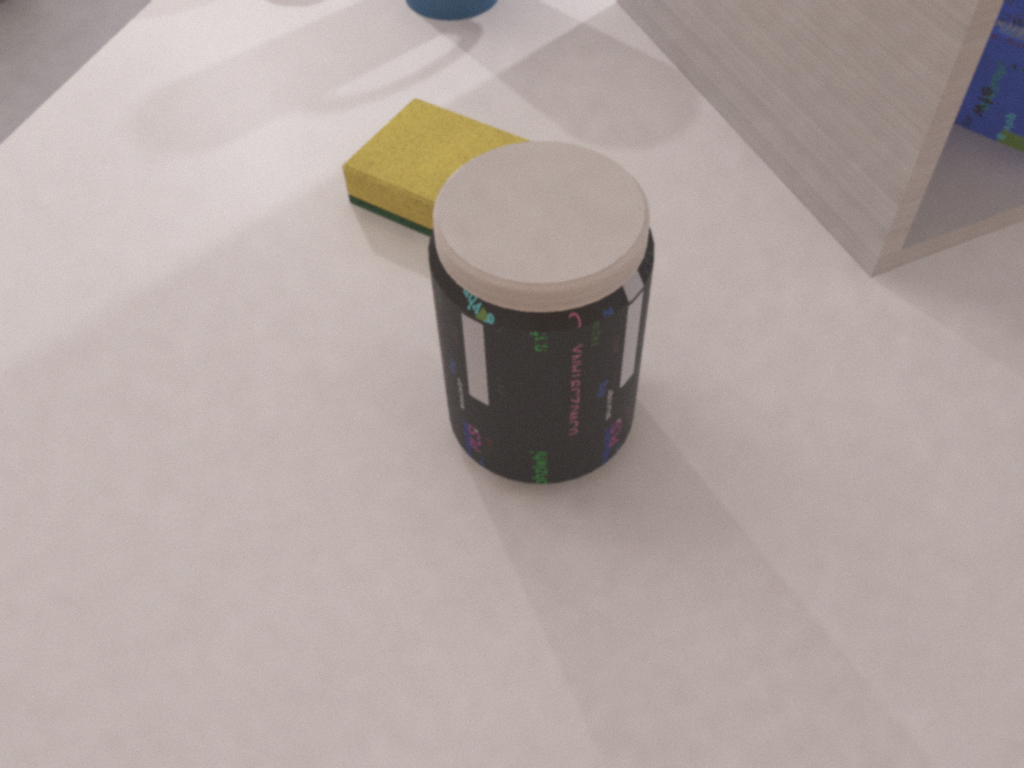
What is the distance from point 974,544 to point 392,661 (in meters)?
0.255

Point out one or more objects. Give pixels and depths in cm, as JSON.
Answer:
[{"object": "jar", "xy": [541, 307], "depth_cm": 34.9}]

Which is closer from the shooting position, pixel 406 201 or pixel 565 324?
pixel 565 324

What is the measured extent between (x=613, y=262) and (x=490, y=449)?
11.8cm

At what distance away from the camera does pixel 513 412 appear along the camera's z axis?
39.8 cm

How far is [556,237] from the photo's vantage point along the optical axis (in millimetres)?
356

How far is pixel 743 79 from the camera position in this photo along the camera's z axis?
1.863ft

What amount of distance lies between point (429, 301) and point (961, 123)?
330 mm

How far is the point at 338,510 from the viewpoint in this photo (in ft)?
1.444

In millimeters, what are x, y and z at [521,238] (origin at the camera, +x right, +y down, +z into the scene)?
(3, -53, 356)

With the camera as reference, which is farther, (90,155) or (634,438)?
(90,155)

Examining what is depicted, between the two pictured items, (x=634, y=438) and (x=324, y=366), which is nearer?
(x=634, y=438)

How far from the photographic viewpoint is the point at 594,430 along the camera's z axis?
0.415 m

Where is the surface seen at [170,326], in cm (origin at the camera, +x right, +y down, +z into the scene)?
(-18.0, -3.0, 51.0)

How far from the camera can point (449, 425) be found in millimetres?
467

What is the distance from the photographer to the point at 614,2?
2.244 ft

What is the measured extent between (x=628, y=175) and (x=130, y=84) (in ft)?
1.358

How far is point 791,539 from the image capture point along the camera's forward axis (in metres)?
0.426
